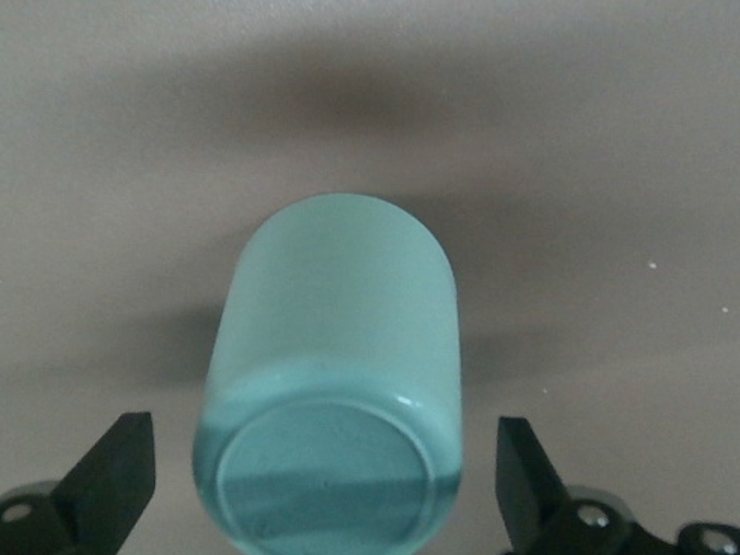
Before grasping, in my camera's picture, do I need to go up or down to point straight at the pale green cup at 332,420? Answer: Up.
